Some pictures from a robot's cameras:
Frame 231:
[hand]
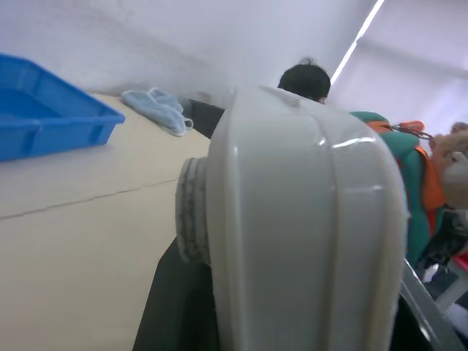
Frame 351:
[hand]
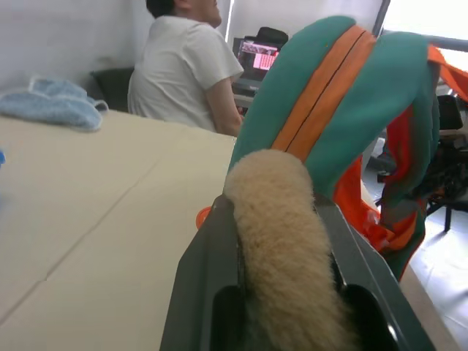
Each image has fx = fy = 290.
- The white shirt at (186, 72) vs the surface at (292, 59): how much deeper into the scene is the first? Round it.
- about 0.81 m
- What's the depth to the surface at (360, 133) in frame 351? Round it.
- about 0.11 m
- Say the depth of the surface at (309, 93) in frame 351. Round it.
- about 0.11 m
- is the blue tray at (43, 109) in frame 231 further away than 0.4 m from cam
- yes
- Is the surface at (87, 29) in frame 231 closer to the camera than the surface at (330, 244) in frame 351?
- no
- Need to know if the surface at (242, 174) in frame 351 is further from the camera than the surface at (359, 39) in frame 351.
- no
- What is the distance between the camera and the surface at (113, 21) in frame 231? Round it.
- about 0.68 m
